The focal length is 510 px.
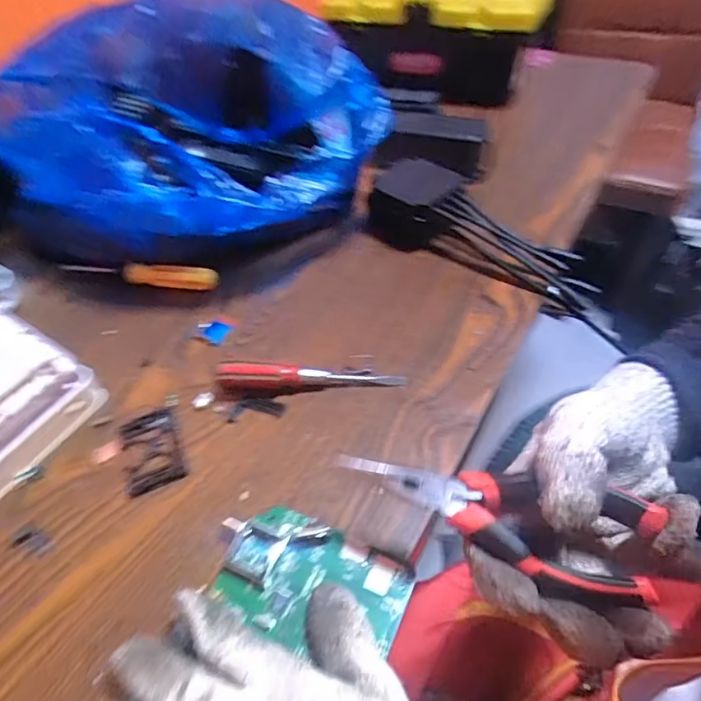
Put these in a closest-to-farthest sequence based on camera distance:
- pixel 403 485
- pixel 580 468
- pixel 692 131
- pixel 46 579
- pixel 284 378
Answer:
1. pixel 580 468
2. pixel 403 485
3. pixel 46 579
4. pixel 284 378
5. pixel 692 131

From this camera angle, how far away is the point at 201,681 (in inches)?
9.50

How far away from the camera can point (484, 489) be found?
256 mm

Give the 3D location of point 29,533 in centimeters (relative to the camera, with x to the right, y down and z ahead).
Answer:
(-20.6, 11.7, 32.6)

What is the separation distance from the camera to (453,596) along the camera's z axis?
17.41 inches

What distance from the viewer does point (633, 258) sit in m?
1.083

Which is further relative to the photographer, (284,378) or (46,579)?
(284,378)

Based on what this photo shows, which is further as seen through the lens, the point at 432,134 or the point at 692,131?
the point at 692,131

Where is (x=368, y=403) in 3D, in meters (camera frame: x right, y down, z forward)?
(0.013, 0.040, 0.384)

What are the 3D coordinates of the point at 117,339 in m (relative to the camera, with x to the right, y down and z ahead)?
(-0.203, -0.010, 0.443)

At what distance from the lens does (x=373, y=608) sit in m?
0.283

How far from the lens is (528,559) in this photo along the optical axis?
23.9 centimetres

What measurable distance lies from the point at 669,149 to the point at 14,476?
4.329ft

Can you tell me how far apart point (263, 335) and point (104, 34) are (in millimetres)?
297

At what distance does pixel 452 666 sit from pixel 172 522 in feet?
0.803

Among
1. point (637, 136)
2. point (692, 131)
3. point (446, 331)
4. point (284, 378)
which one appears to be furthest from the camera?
point (692, 131)

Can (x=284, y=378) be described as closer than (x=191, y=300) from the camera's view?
Yes

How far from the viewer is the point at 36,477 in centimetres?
35.3

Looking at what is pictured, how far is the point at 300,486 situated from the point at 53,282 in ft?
1.088

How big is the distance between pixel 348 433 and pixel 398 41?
0.563 meters

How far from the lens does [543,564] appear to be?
0.236 m

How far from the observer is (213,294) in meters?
0.473

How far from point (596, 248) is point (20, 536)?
1.073 meters
